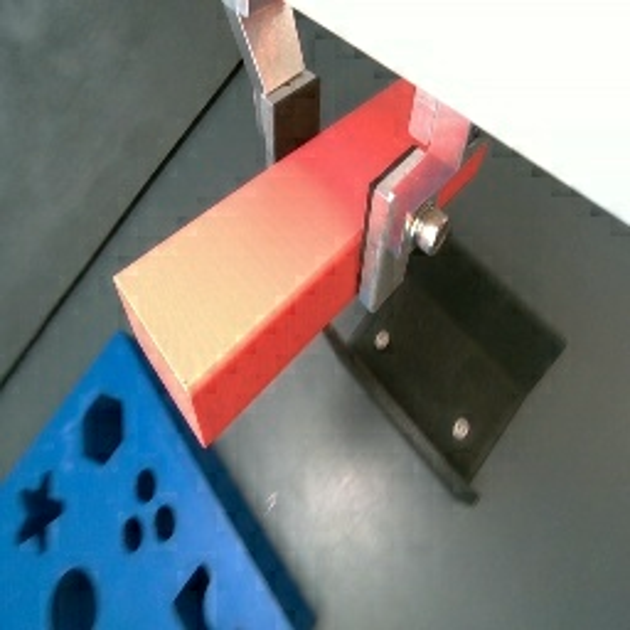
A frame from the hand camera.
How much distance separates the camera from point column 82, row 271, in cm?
41.0 cm from the camera.
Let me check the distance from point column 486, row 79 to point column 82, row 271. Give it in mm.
Somewhere around 438 mm.
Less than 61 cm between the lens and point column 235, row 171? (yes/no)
Yes
